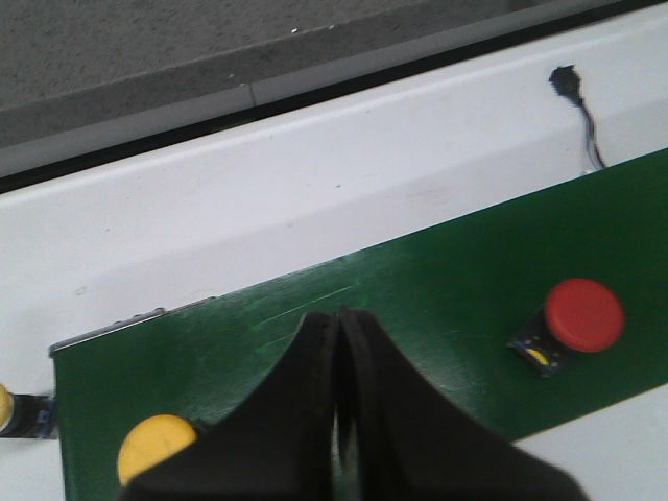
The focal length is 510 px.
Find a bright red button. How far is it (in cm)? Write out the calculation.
Pixel: (582, 310)
Endpoints: (584, 279), (584, 351)
Size in pixels = 351 - 279 = 72 px
Physical size ≈ 3.9 cm
Depth = focal length · physical size / size in pixels = 510 · 3.9 / 72 = 27.6 cm
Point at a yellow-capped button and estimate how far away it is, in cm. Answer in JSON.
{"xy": [161, 435], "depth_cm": 26.5}
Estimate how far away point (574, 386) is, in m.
0.31
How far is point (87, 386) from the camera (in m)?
0.32
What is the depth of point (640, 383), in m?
0.31
